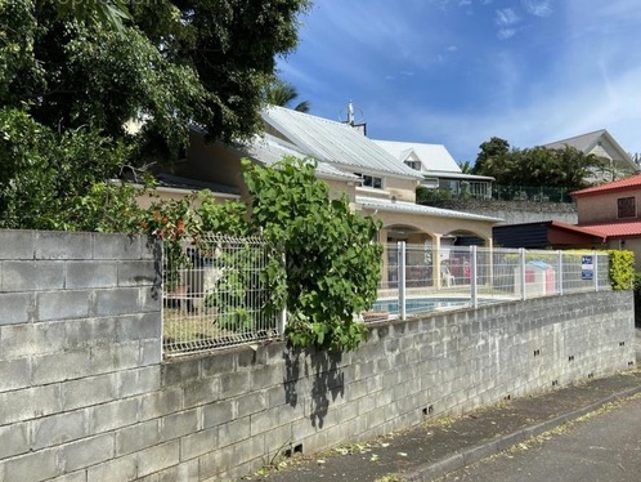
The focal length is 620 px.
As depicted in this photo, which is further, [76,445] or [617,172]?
[617,172]

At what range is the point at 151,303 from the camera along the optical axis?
4.84 metres

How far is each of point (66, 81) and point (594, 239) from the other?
24.8m

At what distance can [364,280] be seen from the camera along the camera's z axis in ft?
22.1

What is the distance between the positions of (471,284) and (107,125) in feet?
22.5

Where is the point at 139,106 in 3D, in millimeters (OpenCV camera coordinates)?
(-3110, -2314, 10692)

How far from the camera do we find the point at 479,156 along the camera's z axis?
176ft

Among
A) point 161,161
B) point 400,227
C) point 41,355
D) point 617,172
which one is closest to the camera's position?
point 41,355

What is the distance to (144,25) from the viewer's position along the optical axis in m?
11.2

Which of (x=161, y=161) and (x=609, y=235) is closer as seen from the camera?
(x=161, y=161)

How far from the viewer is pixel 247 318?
579 cm

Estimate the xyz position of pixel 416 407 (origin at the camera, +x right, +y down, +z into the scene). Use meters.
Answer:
(1.27, 2.21, 8.15)

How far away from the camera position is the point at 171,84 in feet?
37.1

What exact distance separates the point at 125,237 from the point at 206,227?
1.50 m

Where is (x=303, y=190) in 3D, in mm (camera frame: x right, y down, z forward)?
(-179, -526, 6395)

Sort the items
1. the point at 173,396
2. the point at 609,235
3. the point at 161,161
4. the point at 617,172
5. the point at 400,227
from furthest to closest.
the point at 617,172 → the point at 609,235 → the point at 400,227 → the point at 161,161 → the point at 173,396

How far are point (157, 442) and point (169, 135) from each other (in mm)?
7982

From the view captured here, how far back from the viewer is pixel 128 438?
4.57 meters

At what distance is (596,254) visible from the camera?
15703 mm

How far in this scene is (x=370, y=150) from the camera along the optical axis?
28895 millimetres

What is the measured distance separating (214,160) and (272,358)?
14.7m

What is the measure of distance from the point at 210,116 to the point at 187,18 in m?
2.37

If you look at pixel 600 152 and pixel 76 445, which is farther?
pixel 600 152
